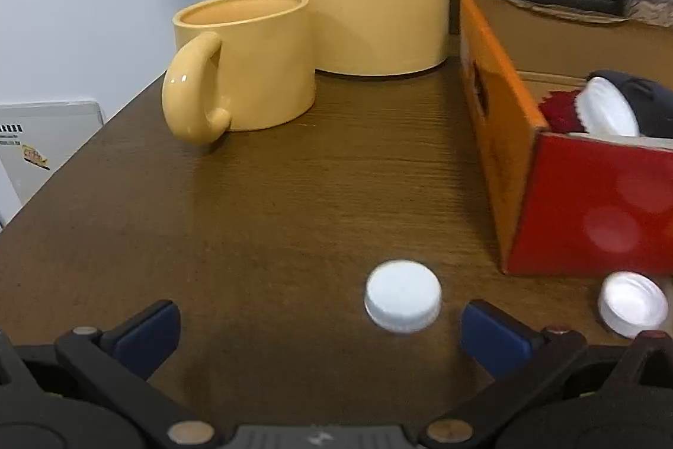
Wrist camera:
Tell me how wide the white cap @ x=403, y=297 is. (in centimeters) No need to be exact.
Maybe 3 cm.
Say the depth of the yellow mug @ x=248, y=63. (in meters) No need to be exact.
It's roughly 0.26 m from the lens.
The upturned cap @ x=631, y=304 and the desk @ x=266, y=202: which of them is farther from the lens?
That would be the desk.
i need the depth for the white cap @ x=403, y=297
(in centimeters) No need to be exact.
The white cap @ x=403, y=297 sits about 16 cm away.
